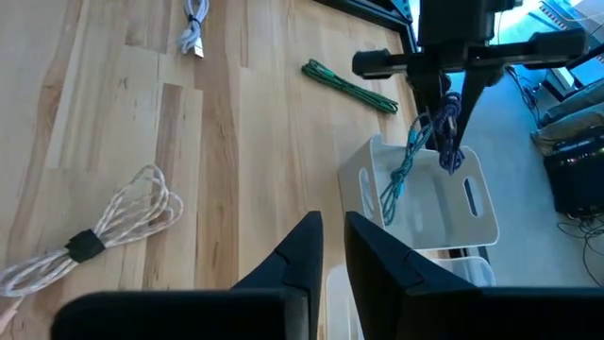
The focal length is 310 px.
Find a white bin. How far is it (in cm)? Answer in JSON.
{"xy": [445, 220], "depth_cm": 46.7}
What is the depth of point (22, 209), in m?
0.254
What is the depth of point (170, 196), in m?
0.311
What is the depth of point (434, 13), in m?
0.263
